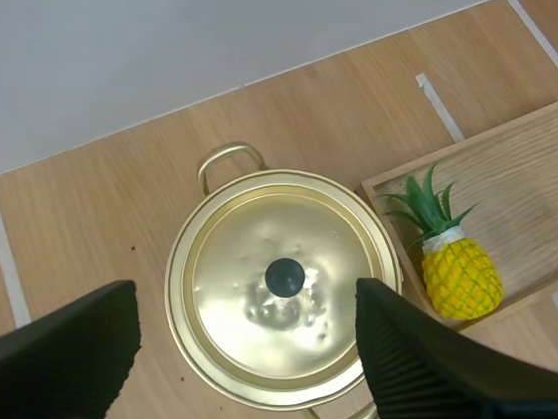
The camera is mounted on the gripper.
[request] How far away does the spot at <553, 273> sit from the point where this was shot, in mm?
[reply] 360 millimeters.
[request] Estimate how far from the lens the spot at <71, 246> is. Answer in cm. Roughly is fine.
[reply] 36 centimeters.
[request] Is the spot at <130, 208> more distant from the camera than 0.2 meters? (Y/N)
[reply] Y.
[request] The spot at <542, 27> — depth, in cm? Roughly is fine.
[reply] 44 centimeters.
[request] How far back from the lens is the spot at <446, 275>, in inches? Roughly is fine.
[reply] 12 inches.
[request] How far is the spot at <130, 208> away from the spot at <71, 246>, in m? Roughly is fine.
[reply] 0.06 meters.
